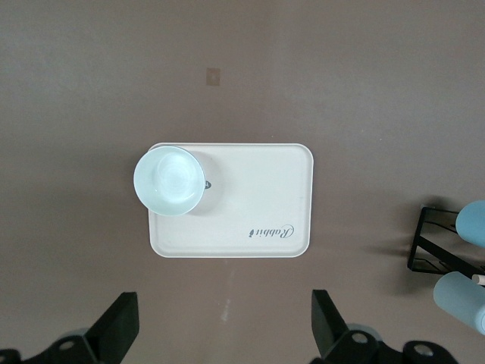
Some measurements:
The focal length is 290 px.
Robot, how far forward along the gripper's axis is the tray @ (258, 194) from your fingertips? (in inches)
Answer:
15.6 in.
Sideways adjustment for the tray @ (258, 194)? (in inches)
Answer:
1.4 in right.
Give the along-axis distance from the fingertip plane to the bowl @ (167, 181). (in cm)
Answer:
37.1 cm.
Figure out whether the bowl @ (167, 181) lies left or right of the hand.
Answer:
Left.
